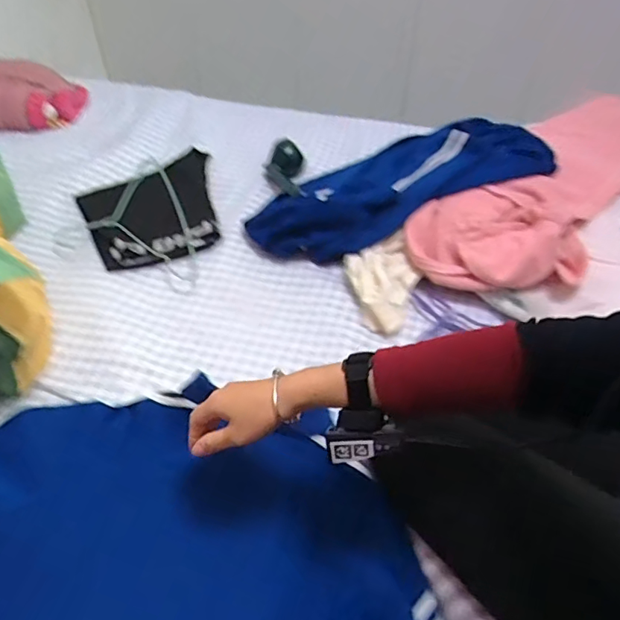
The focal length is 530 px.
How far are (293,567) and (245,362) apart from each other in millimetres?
291

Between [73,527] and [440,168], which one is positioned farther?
[440,168]

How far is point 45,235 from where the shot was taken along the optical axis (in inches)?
37.01

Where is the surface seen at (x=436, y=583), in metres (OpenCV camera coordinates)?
(0.133, 0.287, 0.559)

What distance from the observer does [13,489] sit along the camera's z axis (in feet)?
1.869

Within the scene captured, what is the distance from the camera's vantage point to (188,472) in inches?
24.81

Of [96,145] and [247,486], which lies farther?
[96,145]

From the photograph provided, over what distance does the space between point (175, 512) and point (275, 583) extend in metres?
0.135

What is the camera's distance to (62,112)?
1.168 meters

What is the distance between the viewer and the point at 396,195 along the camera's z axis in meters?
0.895

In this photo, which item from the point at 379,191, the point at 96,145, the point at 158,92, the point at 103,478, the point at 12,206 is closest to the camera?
the point at 103,478

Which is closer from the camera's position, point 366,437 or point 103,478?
point 366,437

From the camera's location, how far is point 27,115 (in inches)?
44.26

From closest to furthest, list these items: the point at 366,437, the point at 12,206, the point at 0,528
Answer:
the point at 366,437, the point at 0,528, the point at 12,206

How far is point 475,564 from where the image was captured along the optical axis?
1.874 feet

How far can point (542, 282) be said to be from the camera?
77.7 centimetres

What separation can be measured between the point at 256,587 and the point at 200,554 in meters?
0.070

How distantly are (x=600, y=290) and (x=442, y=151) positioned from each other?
0.358 meters

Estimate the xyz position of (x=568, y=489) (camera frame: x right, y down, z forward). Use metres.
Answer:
(0.278, 0.193, 0.571)

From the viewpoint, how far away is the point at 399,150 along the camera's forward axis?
1089mm

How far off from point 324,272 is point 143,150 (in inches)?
19.99

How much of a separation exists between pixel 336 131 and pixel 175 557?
0.966 m

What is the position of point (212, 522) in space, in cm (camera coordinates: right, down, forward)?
(-11.0, 23.9, 59.9)
